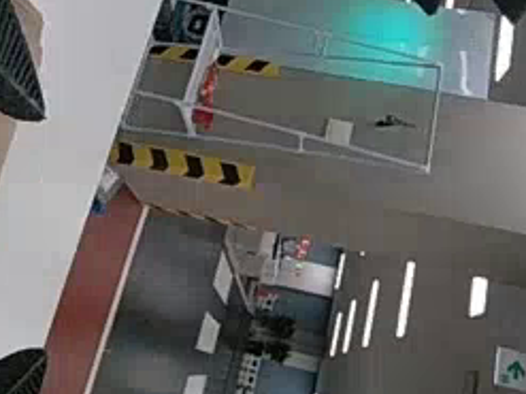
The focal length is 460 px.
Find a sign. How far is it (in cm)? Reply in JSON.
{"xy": [514, 369], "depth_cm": 278.9}
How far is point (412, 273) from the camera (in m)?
6.40
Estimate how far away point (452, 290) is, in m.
4.75
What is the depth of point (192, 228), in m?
4.80
